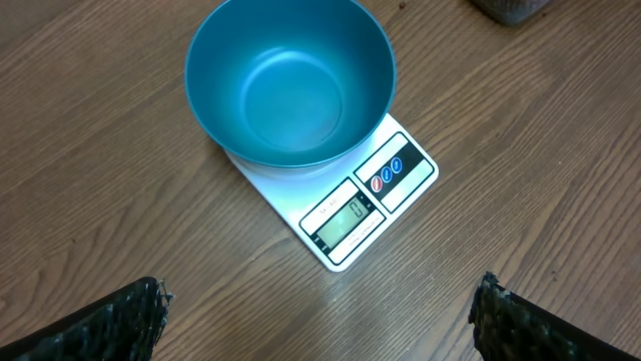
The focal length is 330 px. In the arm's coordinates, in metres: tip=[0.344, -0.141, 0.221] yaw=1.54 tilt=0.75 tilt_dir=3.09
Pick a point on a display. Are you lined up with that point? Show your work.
Display: pixel (346, 220)
Where the gripper would land if lowered straight down: (313, 284)
Offset right in the picture ≈ 0.029 m
Offset up in the picture ≈ 0.060 m
Picture right, in the arm's axes = (cos(yaw), sin(yaw)) = (cos(1.54), sin(1.54)) = (0.031, 1.000)
Picture up, in the arm's axes = (-sin(yaw), cos(yaw)) = (-1.000, 0.031)
Move = offset right × picture right + offset up × picture up = 0.029 × (0.031, 1.000) + 0.060 × (-1.000, 0.031) = (-0.059, 0.031) m
New position = tip + move = (0.344, -0.141) + (-0.059, 0.031) = (0.285, -0.110) m
Length of the move = √((-0.059)² + 0.031²) = 0.067 m
Lined up (within 0.02 m)? 0.067 ≥ 0.02, so no
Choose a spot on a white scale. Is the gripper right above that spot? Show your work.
White scale: pixel (339, 200)
Where the gripper would land if lowered straight down: (313, 284)
Offset right in the picture ≈ 0.023 m
Offset up in the picture ≈ 0.079 m
Picture right, in the arm's axes = (cos(yaw), sin(yaw)) = (cos(1.54), sin(1.54)) = (0.031, 1.000)
Picture up, in the arm's axes = (-sin(yaw), cos(yaw)) = (-1.000, 0.031)
Move = offset right × picture right + offset up × picture up = 0.023 × (0.031, 1.000) + 0.079 × (-1.000, 0.031) = (-0.078, 0.025) m
New position = tip + move = (0.344, -0.141) + (-0.078, 0.025) = (0.266, -0.116) m
Length of the move = √((-0.078)² + 0.025²) = 0.082 m
Lined up (within 0.02 m)? 0.082 ≥ 0.02, so no
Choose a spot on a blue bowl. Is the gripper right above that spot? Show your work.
Blue bowl: pixel (290, 71)
Where the gripper would land if lowered straight down: (313, 284)
Offset right in the picture ≈ -0.027 m
Offset up in the picture ≈ 0.202 m
Picture right, in the arm's axes = (cos(yaw), sin(yaw)) = (cos(1.54), sin(1.54)) = (0.031, 1.000)
Picture up, in the arm's axes = (-sin(yaw), cos(yaw)) = (-1.000, 0.031)
Move = offset right × picture right + offset up × picture up = -0.027 × (0.031, 1.000) + 0.202 × (-1.000, 0.031) = (-0.203, -0.021) m
New position = tip + move = (0.344, -0.141) + (-0.203, -0.021) = (0.141, -0.162) m
Length of the move = √((-0.203)² + (-0.021)²) = 0.204 m
Lined up (within 0.02 m)? 0.204 ≥ 0.02, so no
